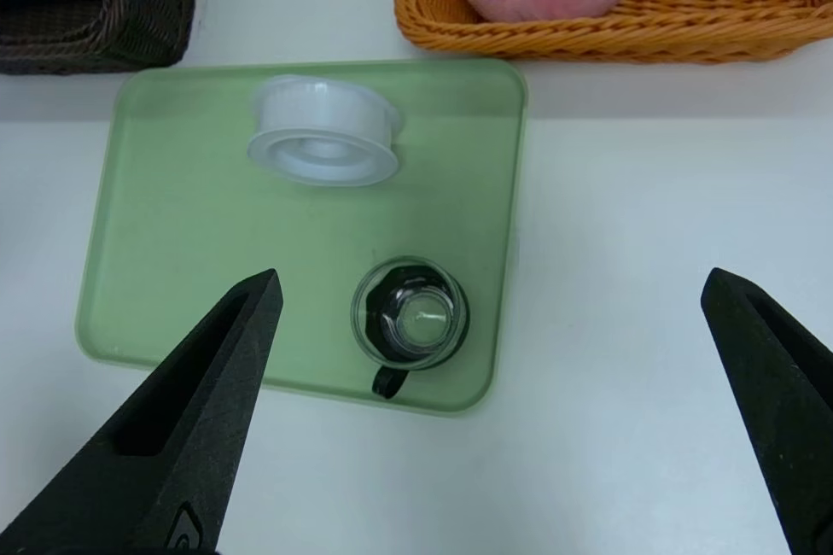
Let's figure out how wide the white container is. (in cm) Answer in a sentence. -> To grasp the white container, the gripper must open about 8.8 centimetres.
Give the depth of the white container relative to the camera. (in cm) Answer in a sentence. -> The range from the camera to the white container is 35.0 centimetres.
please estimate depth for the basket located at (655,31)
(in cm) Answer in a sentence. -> The distance from the camera to the basket located at (655,31) is 31.0 centimetres.
